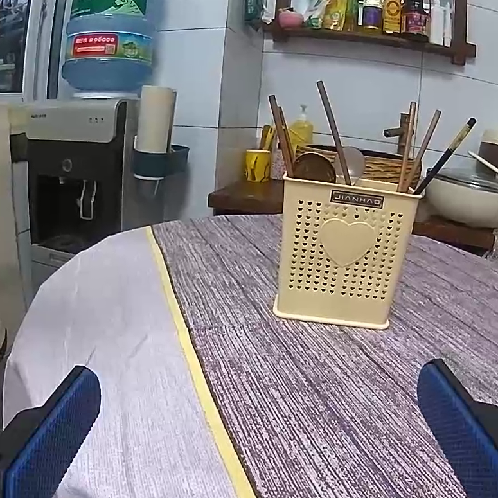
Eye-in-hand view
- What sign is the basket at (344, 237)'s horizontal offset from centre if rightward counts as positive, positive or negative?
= positive
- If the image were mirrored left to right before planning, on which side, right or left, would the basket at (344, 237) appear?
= left
